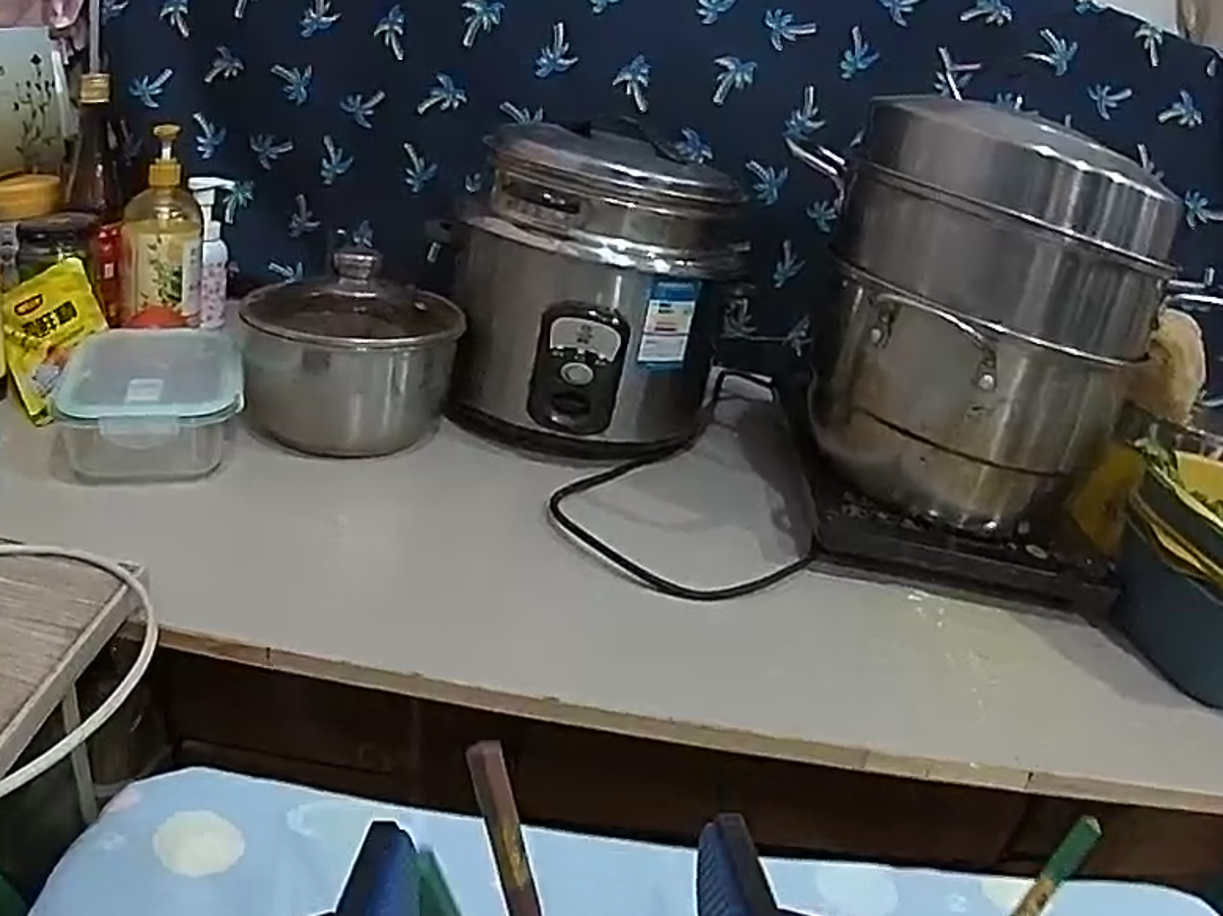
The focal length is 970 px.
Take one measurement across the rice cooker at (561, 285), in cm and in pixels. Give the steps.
Real size ≈ 22.7 cm
Opposite edges: (456, 274), (724, 303)
Size in the image = sqrt((724 - 456)^2 + (303 - 274)^2) = 270 px
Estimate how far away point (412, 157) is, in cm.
97.6
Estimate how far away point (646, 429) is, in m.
0.813
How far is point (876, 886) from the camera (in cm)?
49.7
